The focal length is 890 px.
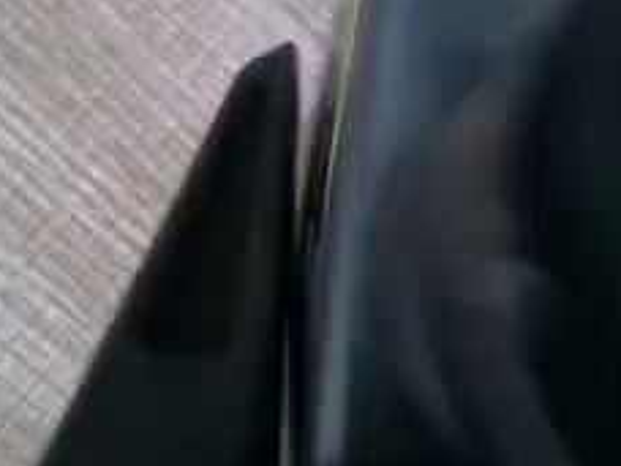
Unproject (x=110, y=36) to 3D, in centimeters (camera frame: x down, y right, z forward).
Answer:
(-3.4, -3.4, 15.1)

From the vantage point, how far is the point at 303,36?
0.517 feet

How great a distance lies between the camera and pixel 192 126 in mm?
154

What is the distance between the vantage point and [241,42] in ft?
0.509

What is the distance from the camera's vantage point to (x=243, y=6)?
0.156 m

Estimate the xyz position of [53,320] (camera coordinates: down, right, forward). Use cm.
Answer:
(1.3, -4.1, 15.0)

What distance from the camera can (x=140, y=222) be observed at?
0.499 ft

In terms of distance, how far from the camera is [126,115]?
15.2cm

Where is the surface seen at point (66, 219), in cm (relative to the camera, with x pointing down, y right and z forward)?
(-0.3, -3.9, 15.0)

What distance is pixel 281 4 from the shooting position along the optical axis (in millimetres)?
157

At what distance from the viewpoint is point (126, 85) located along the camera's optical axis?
0.499ft

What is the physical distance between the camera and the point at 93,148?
0.151 m
